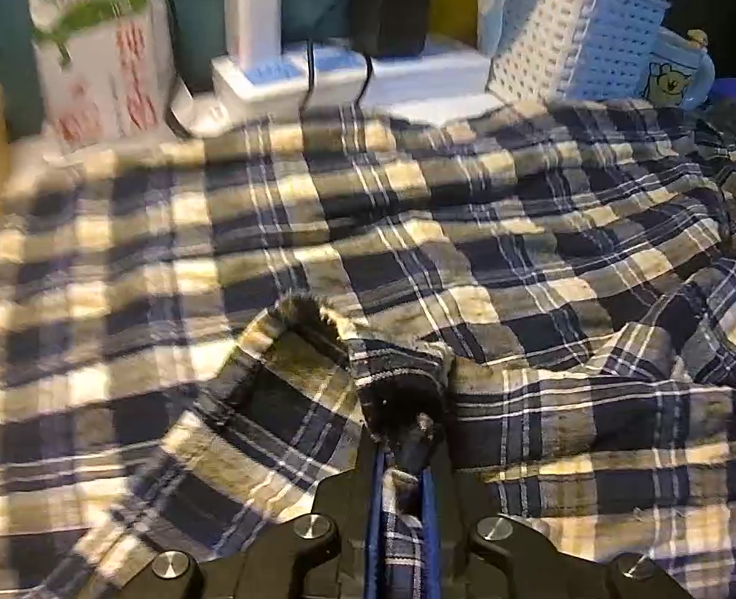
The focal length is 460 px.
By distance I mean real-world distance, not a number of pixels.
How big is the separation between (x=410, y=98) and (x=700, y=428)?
10.72 inches

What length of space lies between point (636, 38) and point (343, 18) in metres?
0.22

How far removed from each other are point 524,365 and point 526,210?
8.1cm

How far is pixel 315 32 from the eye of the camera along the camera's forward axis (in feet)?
0.97

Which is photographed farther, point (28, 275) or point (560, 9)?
point (560, 9)

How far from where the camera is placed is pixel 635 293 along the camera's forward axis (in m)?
0.16

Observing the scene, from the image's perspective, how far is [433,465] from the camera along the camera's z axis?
0.10 m

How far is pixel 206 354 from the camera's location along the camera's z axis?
138mm

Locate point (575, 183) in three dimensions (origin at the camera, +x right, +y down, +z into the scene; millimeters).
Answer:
(100, -58, 203)

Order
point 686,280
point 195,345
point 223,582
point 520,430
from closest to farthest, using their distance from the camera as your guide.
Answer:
point 223,582
point 520,430
point 195,345
point 686,280

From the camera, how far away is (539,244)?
175mm

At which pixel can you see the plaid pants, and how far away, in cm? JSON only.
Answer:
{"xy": [407, 249], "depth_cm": 16.9}

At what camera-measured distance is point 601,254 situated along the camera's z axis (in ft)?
0.57

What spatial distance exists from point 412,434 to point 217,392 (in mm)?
53

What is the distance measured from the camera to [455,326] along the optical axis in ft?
0.48

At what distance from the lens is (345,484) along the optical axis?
0.09 metres

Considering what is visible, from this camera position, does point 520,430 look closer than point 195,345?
Yes

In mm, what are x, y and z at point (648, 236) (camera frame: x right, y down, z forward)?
(129, -31, 182)
